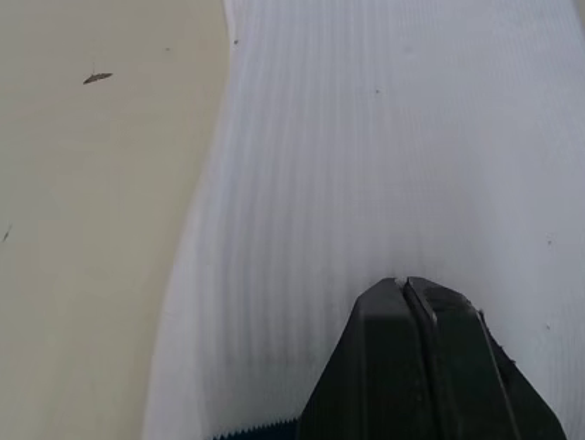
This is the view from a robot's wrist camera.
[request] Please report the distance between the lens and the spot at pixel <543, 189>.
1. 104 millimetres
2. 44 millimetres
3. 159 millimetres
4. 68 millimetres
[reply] 1
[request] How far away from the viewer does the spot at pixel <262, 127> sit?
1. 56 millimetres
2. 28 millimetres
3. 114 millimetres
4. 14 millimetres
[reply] 3
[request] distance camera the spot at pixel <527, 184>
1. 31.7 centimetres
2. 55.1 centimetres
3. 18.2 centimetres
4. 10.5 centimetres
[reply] 4
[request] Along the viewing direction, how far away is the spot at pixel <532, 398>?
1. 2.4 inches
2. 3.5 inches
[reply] 1
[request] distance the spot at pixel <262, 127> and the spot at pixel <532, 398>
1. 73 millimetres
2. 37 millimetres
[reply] 1
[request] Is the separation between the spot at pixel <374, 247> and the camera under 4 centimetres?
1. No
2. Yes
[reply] 1
